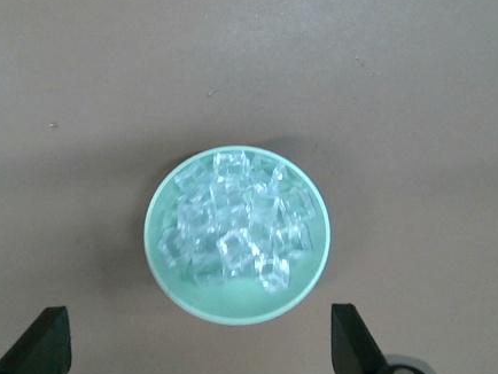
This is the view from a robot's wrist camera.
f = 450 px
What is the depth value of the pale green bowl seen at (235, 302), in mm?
341 mm

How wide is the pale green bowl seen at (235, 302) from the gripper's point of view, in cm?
13.4 cm

